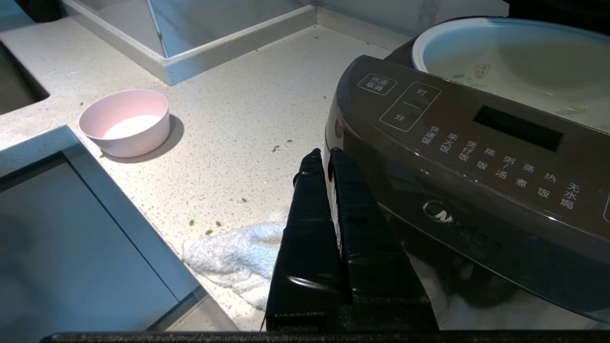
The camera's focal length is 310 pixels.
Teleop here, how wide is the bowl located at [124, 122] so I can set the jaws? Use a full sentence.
For the bowl located at [124, 122], the width is 0.116 meters.

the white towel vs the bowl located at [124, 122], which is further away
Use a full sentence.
Measured from the camera, the farther of the white towel and the bowl located at [124, 122] is the bowl.

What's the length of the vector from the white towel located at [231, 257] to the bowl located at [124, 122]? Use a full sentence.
The straight-line distance between the white towel located at [231, 257] and the bowl located at [124, 122] is 0.322 meters.

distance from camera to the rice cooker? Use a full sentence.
Judging by eye, the rice cooker is 0.168 meters from the camera.

